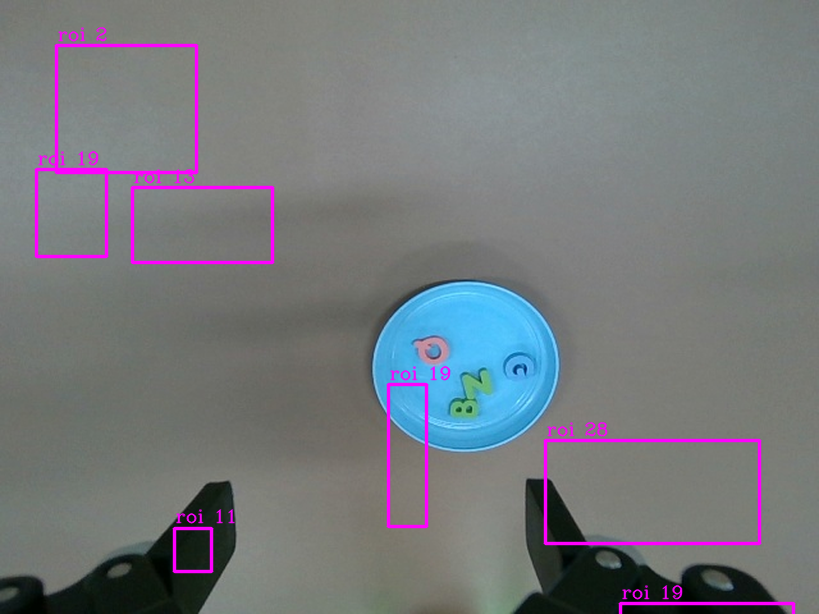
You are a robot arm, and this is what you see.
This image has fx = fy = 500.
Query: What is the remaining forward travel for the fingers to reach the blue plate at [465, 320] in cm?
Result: 37.2 centimeters
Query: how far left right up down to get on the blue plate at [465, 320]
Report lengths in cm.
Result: 7.2 centimeters right and 0.4 centimeters up
